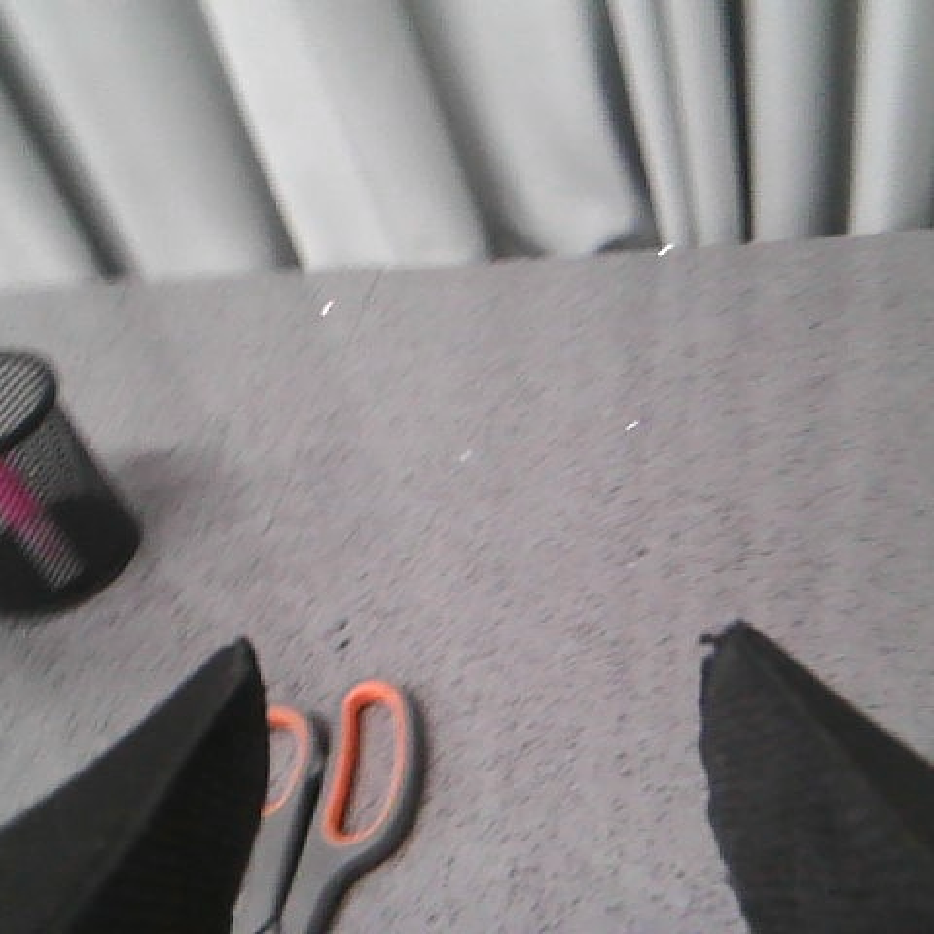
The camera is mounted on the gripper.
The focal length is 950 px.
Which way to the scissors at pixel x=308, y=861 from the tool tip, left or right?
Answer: left
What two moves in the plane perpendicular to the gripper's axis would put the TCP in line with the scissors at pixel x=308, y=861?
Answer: left 0.060 metres and down 0.176 metres
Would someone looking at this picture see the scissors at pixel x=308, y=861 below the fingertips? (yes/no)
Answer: yes
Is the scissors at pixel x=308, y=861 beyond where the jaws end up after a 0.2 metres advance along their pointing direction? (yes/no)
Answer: no
